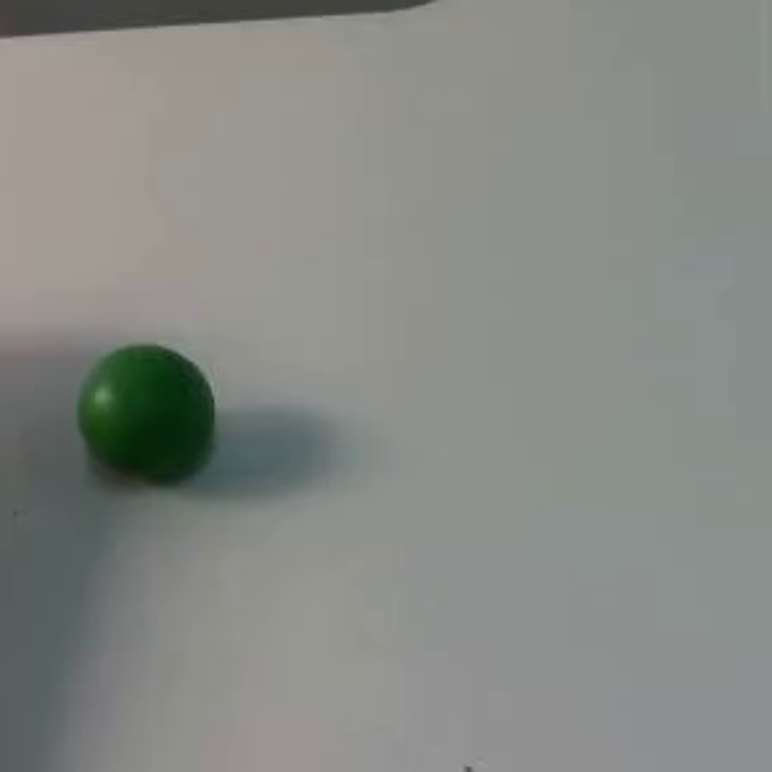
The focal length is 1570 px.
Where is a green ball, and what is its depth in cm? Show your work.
Pixel: (143, 401)
Opposite edges: (145, 347), (145, 478)
Size in the image = 478 − 347 = 131 px
Physical size ≈ 4.3 cm
Distance = focal length × physical size / size in the image = 1570 × 4.3 / 131 = 51.5 cm
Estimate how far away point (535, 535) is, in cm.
50.1
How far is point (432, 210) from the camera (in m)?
0.620
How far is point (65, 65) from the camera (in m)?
0.702
